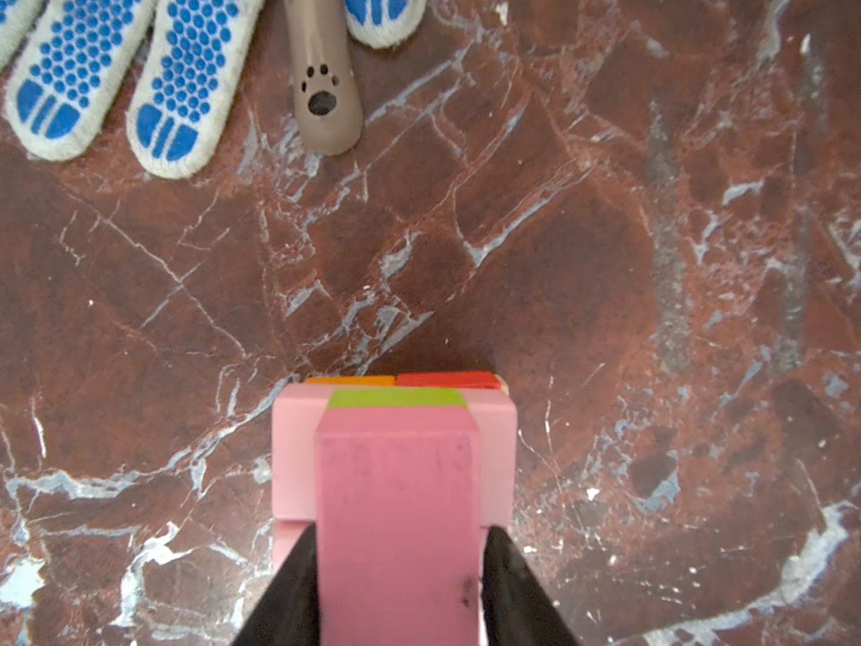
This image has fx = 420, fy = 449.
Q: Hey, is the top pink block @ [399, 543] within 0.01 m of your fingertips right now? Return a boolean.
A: False
